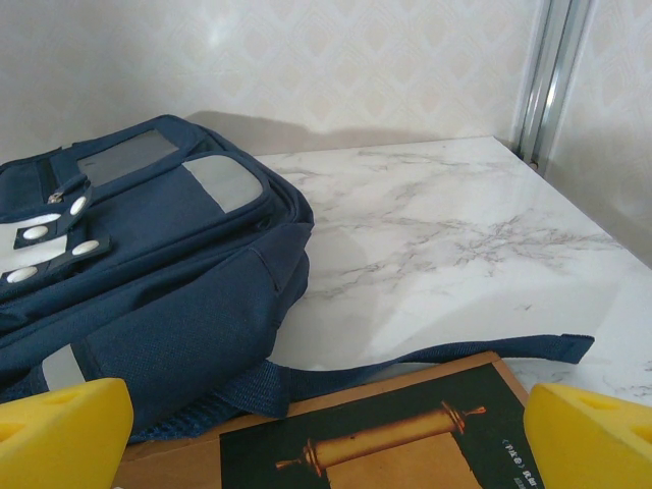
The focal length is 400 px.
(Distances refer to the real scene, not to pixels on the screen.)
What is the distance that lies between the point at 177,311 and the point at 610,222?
0.389 meters

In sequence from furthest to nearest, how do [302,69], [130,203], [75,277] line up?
[302,69] > [130,203] > [75,277]

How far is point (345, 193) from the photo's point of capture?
1.298ft

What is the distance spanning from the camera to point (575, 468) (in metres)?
0.076

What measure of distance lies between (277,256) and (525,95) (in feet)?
1.329

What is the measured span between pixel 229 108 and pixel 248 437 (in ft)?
1.205

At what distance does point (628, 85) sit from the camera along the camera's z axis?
340mm

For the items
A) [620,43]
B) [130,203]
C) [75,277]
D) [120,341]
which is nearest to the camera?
[120,341]

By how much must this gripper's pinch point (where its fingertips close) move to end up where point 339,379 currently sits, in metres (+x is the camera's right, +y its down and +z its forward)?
(0.007, 0.033, 0.118)

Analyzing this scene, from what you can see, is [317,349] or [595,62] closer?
[317,349]

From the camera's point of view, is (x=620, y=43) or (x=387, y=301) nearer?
(x=387, y=301)

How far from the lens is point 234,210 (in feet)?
0.732

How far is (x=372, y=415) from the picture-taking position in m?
0.188

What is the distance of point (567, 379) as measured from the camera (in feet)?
0.696

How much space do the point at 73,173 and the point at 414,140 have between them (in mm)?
365

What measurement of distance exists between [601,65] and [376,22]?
21.6 centimetres

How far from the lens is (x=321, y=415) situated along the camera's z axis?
18.9 centimetres

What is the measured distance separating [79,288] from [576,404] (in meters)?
0.203

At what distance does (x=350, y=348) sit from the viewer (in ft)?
0.781

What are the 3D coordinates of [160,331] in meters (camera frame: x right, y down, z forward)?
(-0.066, 0.033, 0.158)

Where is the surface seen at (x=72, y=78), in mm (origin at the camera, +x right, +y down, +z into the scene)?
(-264, -177, 415)

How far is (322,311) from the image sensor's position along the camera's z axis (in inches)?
10.43

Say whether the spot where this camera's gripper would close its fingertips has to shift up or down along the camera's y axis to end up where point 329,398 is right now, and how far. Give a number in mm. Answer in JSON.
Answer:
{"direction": "down", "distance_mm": 38}

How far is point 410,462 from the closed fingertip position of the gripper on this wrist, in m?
0.099

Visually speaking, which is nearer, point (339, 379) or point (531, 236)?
point (339, 379)

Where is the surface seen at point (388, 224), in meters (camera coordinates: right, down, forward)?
(0.054, -0.020, 0.345)

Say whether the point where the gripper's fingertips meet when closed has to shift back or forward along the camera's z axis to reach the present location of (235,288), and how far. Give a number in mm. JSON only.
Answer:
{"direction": "forward", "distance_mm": 87}
